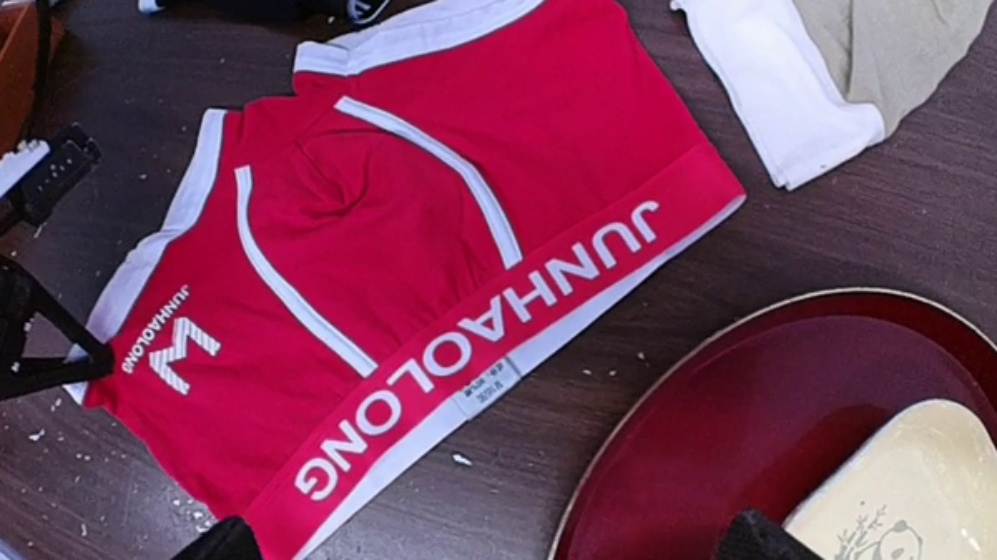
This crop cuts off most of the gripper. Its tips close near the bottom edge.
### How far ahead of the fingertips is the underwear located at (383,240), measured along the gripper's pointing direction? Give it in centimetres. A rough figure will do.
Approximately 19 centimetres.

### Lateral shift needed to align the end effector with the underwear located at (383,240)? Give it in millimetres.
It comes to 51 millimetres left.

